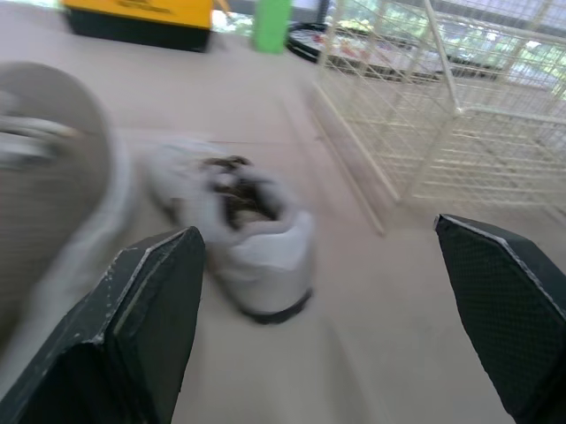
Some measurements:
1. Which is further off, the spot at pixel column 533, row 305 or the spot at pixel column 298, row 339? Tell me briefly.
The spot at pixel column 298, row 339.
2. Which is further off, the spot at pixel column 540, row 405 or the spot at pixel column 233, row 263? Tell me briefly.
The spot at pixel column 233, row 263.
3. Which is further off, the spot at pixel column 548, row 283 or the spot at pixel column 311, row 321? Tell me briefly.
The spot at pixel column 311, row 321.
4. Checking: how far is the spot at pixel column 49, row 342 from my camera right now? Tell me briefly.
Somewhere near 0.056 m.
